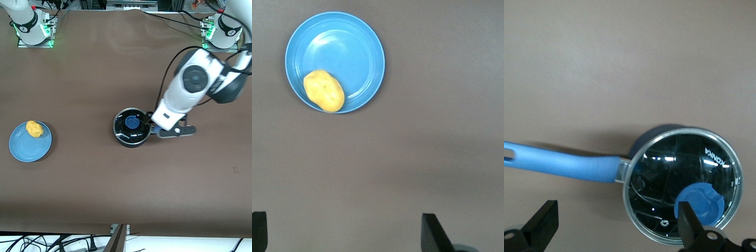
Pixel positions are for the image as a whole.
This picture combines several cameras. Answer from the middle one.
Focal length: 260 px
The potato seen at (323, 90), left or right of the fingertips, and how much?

6.3 centimetres left

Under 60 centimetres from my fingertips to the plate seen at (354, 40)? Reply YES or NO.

YES

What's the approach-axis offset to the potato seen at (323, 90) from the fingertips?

35.5 centimetres

